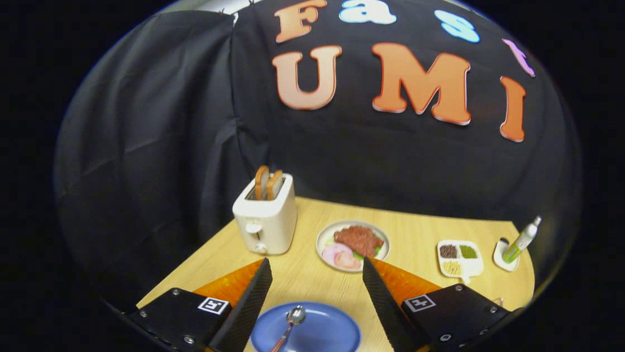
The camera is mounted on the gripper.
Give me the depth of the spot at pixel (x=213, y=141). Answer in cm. 77.4 cm
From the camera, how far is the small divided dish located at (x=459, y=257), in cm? 33.5 cm
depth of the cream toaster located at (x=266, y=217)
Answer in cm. 38.4 cm
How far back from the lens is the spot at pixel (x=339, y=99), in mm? 615 mm
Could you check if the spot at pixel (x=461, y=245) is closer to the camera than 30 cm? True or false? false
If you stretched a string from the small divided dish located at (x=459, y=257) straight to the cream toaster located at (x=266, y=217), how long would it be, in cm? 53.8 cm
